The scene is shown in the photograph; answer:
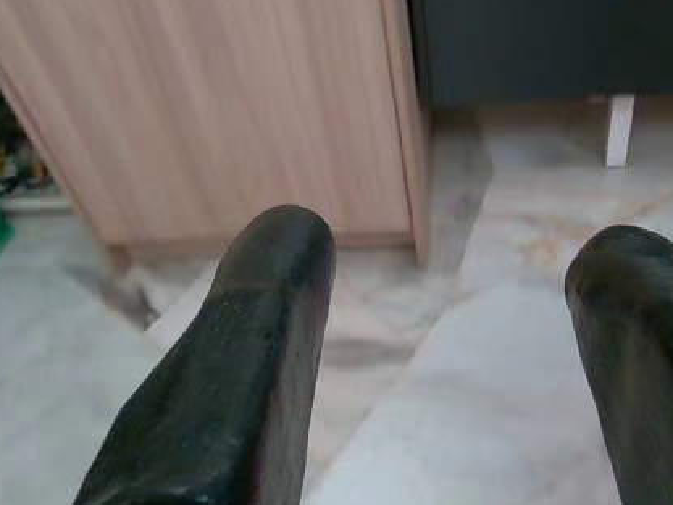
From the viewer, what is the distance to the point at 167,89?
941mm

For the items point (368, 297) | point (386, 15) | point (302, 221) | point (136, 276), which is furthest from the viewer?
point (136, 276)

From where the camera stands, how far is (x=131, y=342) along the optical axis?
3.695ft

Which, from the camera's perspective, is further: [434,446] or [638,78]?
[638,78]

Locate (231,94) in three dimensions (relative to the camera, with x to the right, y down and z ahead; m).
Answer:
(-0.147, -0.223, 0.933)

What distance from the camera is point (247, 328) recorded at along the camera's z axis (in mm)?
70

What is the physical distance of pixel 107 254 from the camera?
3.921ft

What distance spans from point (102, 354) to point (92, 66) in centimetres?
46.5

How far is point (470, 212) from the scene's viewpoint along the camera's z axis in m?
1.219

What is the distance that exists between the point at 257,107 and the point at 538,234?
0.543 m

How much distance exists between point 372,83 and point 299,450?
0.848 metres

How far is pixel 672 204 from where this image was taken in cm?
113.9

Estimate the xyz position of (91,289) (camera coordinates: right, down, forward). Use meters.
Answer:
(-0.441, 0.066, 1.237)

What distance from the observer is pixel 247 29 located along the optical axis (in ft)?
2.820

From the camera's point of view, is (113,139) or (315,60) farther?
(113,139)

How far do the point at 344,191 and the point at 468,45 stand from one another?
30.1cm

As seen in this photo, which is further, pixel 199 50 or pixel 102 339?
pixel 102 339

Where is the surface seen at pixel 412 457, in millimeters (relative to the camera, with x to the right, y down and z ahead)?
(103, 276, 886)

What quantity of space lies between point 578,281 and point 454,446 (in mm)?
835

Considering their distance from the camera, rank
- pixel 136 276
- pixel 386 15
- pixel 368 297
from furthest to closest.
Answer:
pixel 136 276
pixel 368 297
pixel 386 15

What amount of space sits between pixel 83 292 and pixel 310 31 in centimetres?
67.6

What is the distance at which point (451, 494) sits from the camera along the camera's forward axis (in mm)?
840

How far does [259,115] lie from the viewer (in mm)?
952
